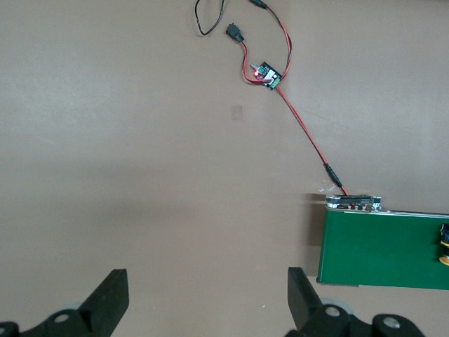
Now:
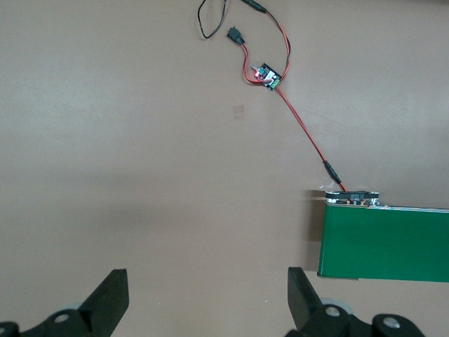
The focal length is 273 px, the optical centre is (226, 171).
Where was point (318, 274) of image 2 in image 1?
[318, 280]
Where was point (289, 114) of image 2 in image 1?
[289, 115]
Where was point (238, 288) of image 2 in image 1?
[235, 293]
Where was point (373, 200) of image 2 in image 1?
[375, 205]
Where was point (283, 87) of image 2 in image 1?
[284, 87]
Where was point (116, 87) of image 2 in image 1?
[110, 85]
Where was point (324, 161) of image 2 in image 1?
[325, 164]
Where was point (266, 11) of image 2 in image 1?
[266, 7]
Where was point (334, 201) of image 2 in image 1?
[335, 205]
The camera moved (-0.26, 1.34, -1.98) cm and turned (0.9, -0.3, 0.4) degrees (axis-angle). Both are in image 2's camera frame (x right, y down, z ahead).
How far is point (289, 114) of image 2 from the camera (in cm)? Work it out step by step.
In image 1: (289, 115)
Lens distortion: small
Without the rotation = (289, 115) rotated by (-0.9, 0.3, -0.4) degrees = (290, 119)
Parallax in y = 119 - 114 = 5 px, too small to triangulate
Depth by eye: about 58.3 cm
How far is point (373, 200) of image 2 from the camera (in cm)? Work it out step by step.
In image 1: (375, 205)
Lens distortion: small
Without the rotation = (375, 205) rotated by (-0.9, 0.3, -0.4) degrees = (377, 208)
Parallax in y = 208 - 200 = 8 px, too small to triangulate
Depth by eye: about 56.6 cm
